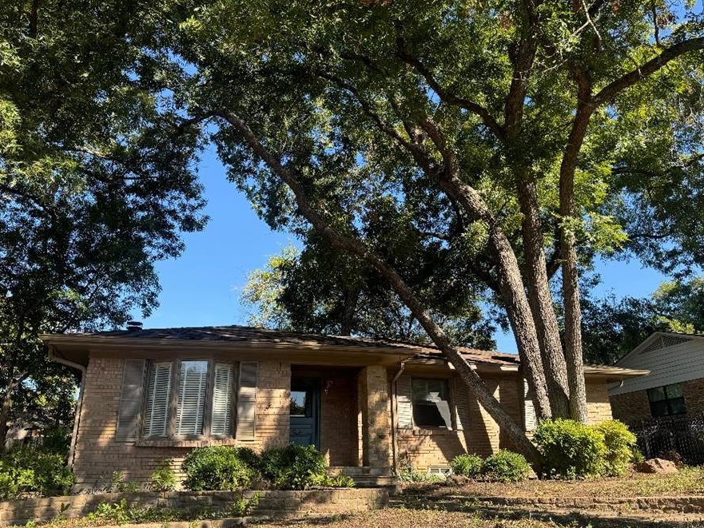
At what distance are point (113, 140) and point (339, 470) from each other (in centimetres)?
1006

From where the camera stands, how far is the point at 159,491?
9.41m

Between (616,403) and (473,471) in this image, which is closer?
(473,471)

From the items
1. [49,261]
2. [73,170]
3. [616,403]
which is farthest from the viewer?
[616,403]

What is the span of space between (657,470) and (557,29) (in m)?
9.27

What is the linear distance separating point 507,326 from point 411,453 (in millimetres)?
10801

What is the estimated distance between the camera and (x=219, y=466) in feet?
32.4

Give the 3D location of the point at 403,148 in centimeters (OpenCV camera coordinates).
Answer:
(150, -332, 1605)

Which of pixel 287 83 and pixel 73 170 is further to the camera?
pixel 287 83

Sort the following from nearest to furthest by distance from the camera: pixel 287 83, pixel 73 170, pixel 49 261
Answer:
pixel 73 170, pixel 287 83, pixel 49 261

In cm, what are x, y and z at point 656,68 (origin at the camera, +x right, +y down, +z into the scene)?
(533, -343, 980)

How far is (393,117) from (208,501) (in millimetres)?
9237

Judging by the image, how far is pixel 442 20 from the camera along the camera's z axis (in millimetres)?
11343

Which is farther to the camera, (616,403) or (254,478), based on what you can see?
(616,403)

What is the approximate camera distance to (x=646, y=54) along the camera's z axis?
11210 mm

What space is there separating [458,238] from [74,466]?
42.7 ft

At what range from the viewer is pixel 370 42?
10.7 metres

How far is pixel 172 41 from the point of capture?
519 inches

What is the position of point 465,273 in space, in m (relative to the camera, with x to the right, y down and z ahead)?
(4.10, 0.35, 20.17)

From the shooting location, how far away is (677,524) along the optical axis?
20.1ft

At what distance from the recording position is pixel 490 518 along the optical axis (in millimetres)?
6908

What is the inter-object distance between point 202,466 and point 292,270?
1270 centimetres

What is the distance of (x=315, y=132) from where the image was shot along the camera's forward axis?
58.1ft
